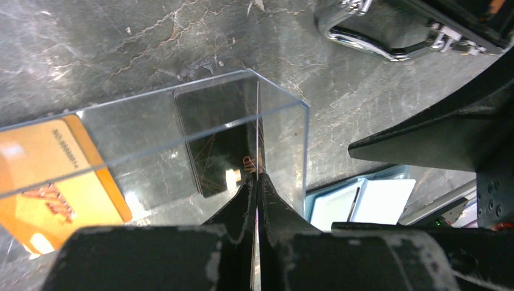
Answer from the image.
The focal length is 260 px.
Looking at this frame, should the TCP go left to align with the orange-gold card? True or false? true
